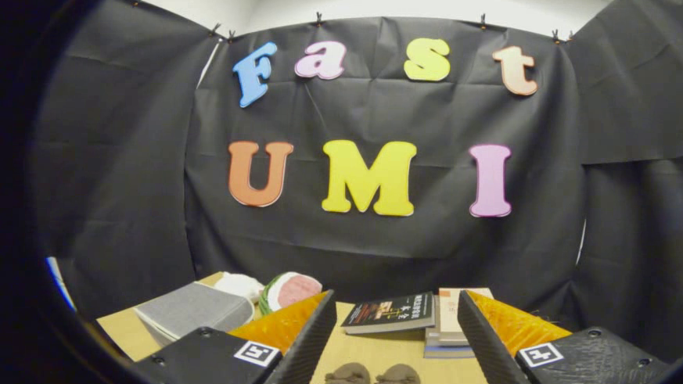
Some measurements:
In camera coordinates, the wooden table at (400, 349) has a depth of 541 mm.
Between the surface at (367, 16) and the surface at (454, 255), the one lying at greater depth is the surface at (367, 16).
Checking the surface at (268, 159) against the surface at (404, 177), the one with less depth is the surface at (404, 177).
Relative to the camera, the surface at (343, 198) sits at a depth of 994 mm.
